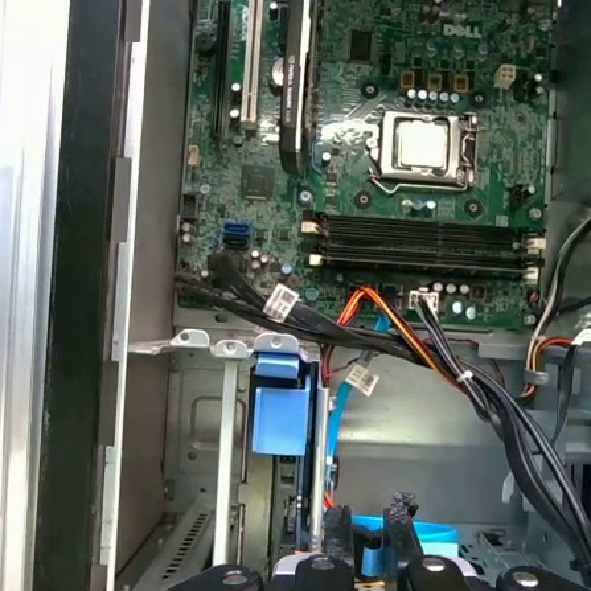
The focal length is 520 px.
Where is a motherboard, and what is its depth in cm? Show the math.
Pixel: (365, 144)
Edge pixels: (186, 150), (545, 165)
Size in pixels = √((545 - 186)² + (165 - 150)²) = 359 px
Real size ≈ 24.4 cm
Depth = focal length × real size / size in pixels = 520 × 24.4 / 359 = 35.3 cm
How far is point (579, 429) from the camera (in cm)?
36.3
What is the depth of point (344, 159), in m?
0.35
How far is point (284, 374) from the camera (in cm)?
20.6
